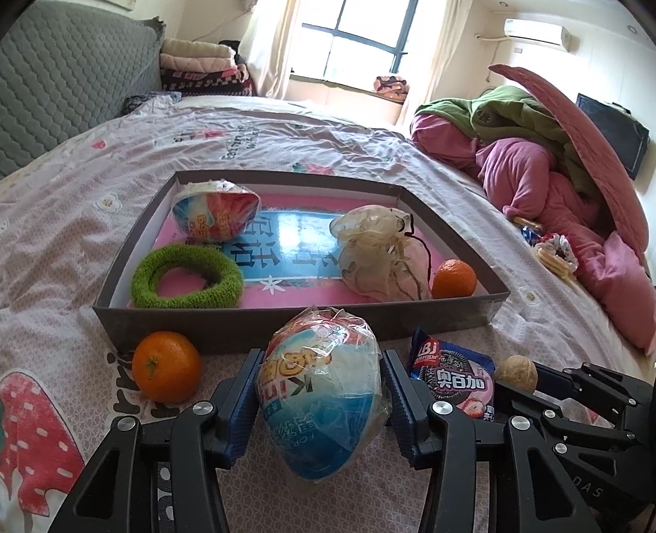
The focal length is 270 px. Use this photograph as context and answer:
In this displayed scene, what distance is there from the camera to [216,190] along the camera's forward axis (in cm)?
19.5

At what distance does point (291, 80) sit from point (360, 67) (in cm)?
113.9

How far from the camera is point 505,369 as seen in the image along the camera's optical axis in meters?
0.139

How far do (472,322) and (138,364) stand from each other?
235 millimetres

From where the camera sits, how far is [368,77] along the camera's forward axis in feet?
8.087

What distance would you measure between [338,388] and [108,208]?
29.9 centimetres

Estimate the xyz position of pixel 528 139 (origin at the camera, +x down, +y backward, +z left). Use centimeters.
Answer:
(-39.4, -58.8, -59.9)

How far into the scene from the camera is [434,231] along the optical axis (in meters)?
0.304

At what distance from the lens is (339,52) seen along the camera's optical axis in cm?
262.5

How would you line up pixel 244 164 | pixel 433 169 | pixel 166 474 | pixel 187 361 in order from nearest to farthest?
pixel 166 474 < pixel 187 361 < pixel 244 164 < pixel 433 169

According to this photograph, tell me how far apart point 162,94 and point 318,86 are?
1.798 m

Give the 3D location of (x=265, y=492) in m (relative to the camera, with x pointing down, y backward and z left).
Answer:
(0.099, -0.087, 0.028)

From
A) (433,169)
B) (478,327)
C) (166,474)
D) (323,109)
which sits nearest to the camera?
(166,474)

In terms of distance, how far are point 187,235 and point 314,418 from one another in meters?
0.191

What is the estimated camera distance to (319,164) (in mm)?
463

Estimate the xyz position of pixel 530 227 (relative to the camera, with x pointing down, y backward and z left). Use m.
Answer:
(-0.100, -0.506, -0.475)

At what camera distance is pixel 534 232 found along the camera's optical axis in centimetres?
48.6

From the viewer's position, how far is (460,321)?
0.632 feet

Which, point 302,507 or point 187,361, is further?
point 187,361

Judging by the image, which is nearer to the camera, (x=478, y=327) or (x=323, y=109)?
(x=478, y=327)

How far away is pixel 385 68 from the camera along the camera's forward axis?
9.246ft

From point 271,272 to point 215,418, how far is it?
0.144m

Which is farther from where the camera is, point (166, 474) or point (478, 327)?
point (478, 327)
